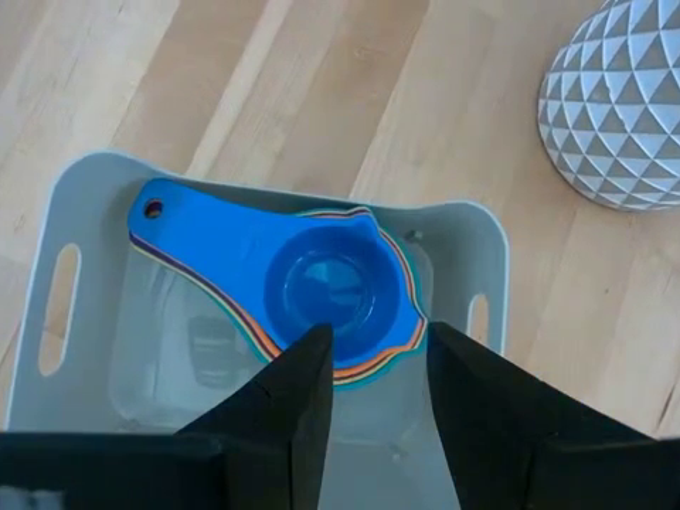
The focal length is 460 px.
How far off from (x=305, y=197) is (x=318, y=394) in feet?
0.492

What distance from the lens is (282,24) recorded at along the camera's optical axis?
0.287 meters

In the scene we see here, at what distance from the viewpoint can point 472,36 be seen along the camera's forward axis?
0.303 metres

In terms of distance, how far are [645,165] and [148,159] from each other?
0.272 meters

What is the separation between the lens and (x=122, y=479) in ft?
0.117

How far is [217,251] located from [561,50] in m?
0.247

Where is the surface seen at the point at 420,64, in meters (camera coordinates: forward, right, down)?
(0.296, 0.051, -0.123)

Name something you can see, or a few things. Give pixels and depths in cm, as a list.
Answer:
- blue cup [332, 284]: 21.3 cm
- grey-white basket [63, 213]: 18.7 cm

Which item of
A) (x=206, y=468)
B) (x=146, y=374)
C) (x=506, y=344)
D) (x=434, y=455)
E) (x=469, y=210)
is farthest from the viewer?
(x=506, y=344)

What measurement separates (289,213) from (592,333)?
0.681 ft

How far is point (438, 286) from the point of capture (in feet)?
0.886

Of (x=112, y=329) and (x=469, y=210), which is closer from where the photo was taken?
(x=469, y=210)

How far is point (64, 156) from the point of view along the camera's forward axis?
0.856ft

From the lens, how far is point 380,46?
0.294 metres

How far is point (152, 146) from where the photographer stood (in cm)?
26.8

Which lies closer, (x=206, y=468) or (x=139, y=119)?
(x=206, y=468)

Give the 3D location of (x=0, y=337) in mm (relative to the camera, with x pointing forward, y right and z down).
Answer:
(245, -185, 45)

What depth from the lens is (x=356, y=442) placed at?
261 mm
